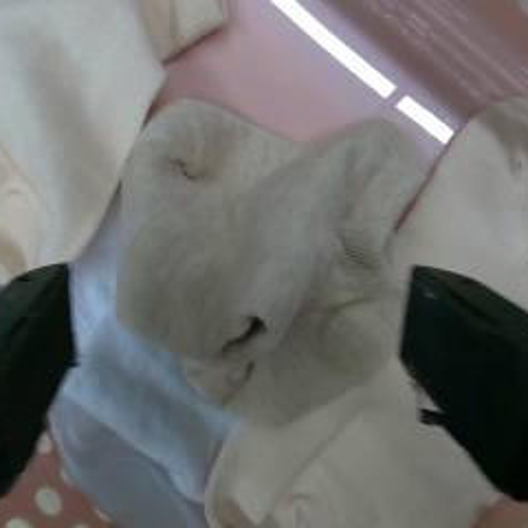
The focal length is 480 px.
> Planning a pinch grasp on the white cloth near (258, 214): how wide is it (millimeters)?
75mm
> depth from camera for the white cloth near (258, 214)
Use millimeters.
121mm
